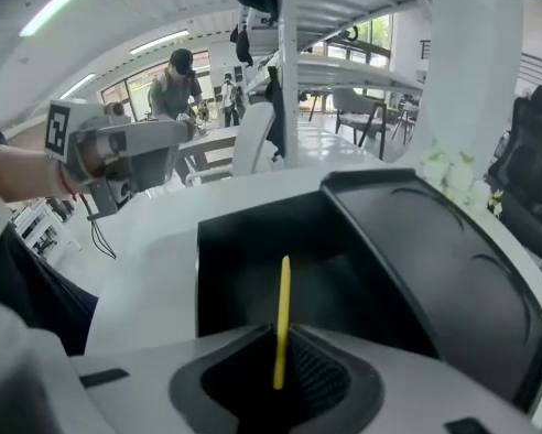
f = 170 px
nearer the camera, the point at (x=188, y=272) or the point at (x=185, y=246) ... The point at (x=188, y=272).
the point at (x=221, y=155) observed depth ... 180.8 cm.
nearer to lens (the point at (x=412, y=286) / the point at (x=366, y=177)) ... The point at (x=412, y=286).
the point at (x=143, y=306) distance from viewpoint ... 15.5 cm.
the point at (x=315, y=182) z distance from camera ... 32.9 cm.
